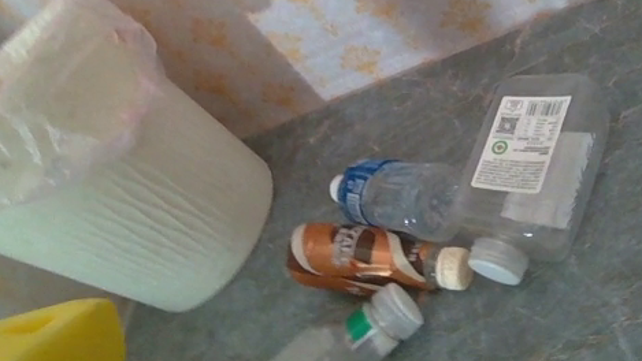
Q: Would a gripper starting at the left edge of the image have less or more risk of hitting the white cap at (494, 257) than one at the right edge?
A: less
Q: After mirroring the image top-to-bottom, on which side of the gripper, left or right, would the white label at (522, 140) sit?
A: right
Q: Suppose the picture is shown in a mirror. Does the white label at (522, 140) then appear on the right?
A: no
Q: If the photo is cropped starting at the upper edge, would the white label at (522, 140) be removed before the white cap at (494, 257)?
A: yes
